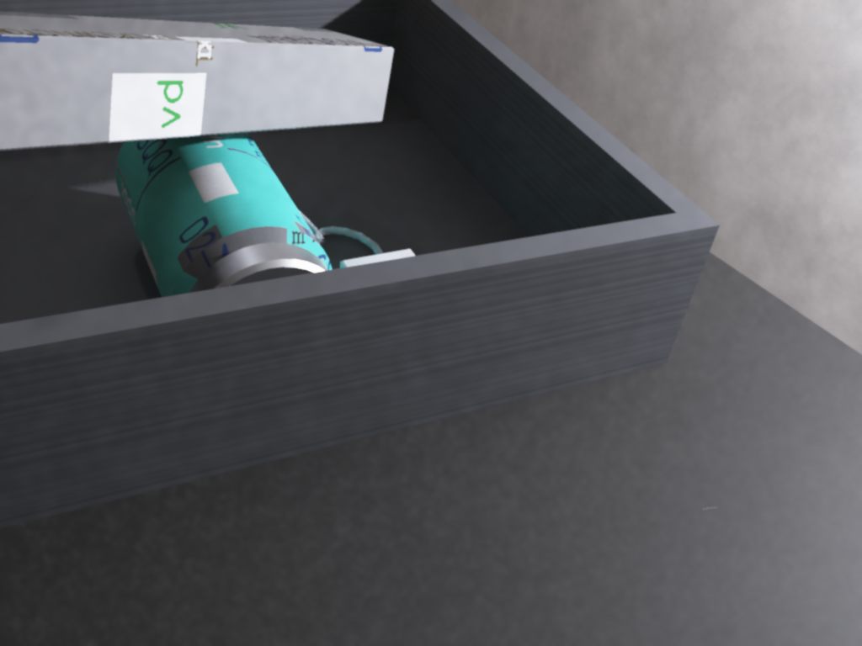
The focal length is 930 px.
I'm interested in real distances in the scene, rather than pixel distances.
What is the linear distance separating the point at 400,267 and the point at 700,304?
203 millimetres

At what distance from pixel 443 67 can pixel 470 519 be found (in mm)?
297

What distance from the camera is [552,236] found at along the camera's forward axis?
355mm

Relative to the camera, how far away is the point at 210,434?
324mm

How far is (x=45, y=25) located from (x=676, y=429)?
0.28m

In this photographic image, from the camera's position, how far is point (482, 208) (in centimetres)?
50.4

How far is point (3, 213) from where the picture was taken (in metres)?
0.44

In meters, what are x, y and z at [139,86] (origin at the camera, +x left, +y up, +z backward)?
(0.103, 0.084, -0.330)

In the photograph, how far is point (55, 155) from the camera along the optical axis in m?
0.49

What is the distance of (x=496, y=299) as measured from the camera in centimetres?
34.7

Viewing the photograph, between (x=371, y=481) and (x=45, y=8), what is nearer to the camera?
(x=371, y=481)

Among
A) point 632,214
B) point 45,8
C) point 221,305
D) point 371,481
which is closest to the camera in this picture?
point 221,305

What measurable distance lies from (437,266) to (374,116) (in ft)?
0.49

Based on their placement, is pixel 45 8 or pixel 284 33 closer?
pixel 284 33

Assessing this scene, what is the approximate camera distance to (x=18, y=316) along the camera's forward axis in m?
0.39

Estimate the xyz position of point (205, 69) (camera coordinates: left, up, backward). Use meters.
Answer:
(0.085, 0.096, -0.352)

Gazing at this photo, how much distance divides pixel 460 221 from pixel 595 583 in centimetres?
22.4

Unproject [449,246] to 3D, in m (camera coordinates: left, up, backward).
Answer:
(-0.010, 0.039, -0.471)

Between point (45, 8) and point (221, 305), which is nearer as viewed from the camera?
point (221, 305)

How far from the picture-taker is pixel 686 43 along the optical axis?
0.87 m

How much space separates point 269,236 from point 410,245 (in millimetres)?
130

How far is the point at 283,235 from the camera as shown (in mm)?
350

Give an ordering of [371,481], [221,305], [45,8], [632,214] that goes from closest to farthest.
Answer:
1. [221,305]
2. [371,481]
3. [632,214]
4. [45,8]
